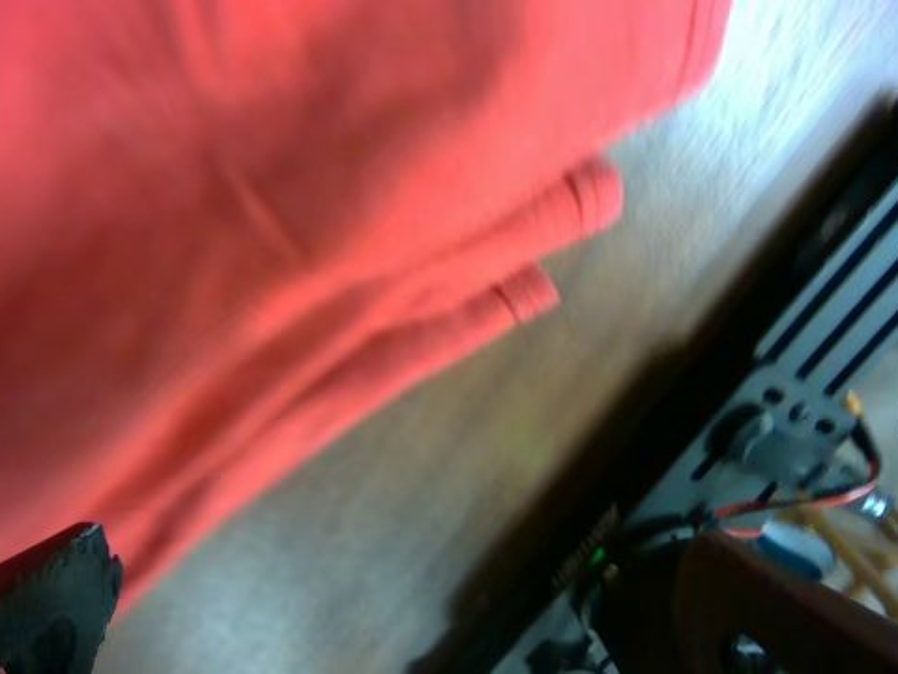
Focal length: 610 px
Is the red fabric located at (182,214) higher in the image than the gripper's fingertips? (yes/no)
Yes
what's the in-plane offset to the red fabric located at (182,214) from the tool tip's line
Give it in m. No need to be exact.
0.06m to the left; 0.03m up
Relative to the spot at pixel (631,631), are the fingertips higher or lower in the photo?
Higher
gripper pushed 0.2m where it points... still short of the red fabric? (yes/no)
No
